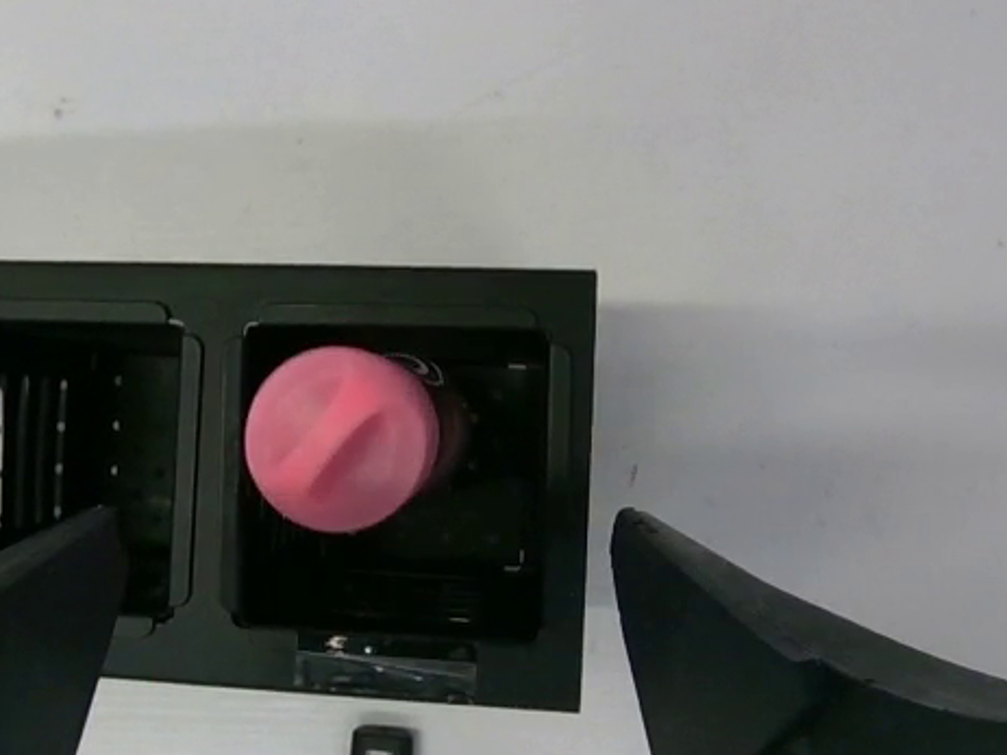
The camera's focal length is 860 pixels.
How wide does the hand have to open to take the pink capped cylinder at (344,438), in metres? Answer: 0.044 metres
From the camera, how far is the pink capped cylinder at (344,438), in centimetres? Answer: 18.4 centimetres
